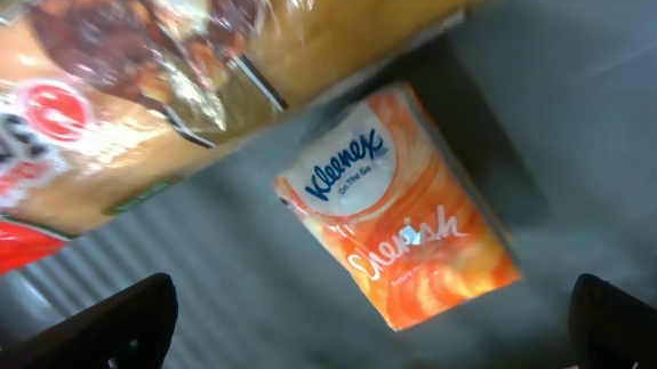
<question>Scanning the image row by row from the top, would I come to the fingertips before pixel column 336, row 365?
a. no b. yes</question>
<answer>b</answer>
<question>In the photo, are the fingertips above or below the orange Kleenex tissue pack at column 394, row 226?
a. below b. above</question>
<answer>a</answer>
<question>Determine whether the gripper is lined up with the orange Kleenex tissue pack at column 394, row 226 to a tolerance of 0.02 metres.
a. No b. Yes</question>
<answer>b</answer>
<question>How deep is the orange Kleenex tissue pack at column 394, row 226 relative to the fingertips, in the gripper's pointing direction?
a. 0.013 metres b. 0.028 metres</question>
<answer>b</answer>
